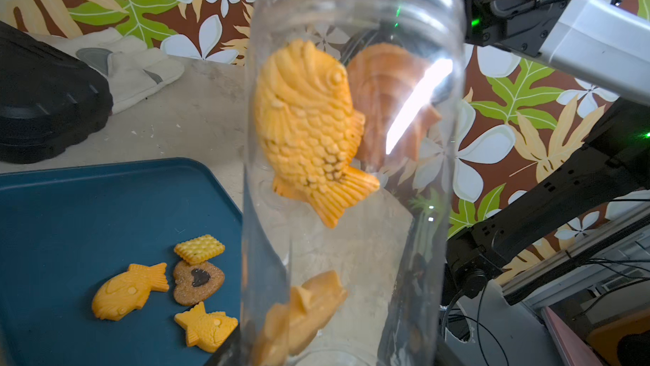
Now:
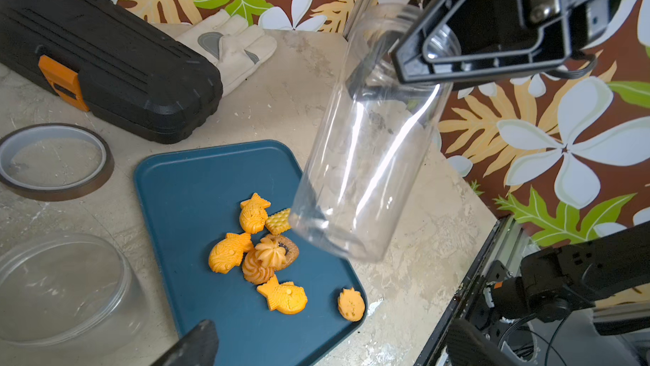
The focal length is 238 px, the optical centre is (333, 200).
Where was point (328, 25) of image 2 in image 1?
[241, 60]
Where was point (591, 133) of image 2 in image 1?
[467, 141]
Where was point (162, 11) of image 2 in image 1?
[21, 18]
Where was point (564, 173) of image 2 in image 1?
[457, 175]
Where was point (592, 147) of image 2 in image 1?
[471, 152]
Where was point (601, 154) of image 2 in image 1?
[477, 156]
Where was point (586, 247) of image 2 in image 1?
[490, 220]
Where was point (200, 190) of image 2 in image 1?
[77, 217]
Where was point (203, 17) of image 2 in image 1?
[84, 32]
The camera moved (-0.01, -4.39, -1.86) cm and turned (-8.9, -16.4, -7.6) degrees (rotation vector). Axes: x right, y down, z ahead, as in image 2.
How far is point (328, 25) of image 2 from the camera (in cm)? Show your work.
Same point in image 1: (241, 60)
Lens distortion: small, but non-square pixels can throw off triangulation
Estimated depth ≈ 73.6 cm
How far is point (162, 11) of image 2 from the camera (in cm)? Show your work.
Same point in image 1: (21, 18)
Lens distortion: small, but non-square pixels can throw off triangulation
Estimated depth ≈ 45.4 cm
